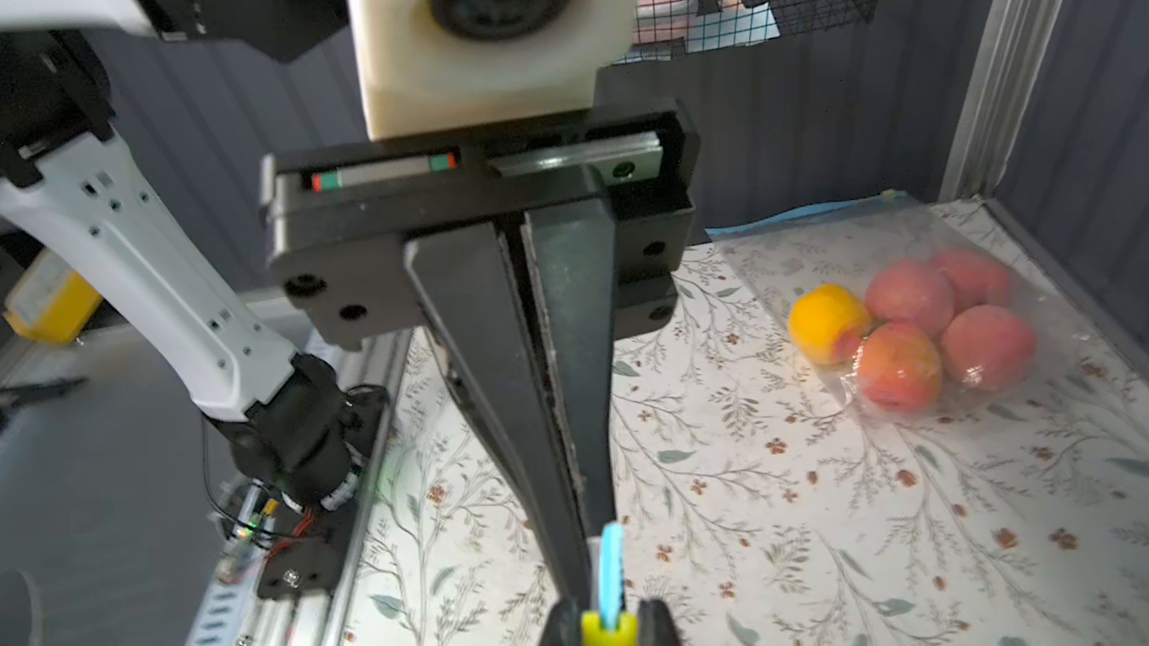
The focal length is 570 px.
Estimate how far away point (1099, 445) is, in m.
0.469
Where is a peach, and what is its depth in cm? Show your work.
Position in the image: (989, 341)
Endpoints: (975, 388), (1000, 307)
Apparent size = sqrt((1000 - 975)^2 + (388 - 307)^2) = 85 px
Actual size: about 7.0 cm
Distance from the camera = focal length * actual size / apparent size = 570 * 7.0 / 85 = 46.9 cm
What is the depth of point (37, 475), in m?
0.616
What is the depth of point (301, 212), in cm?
11.7
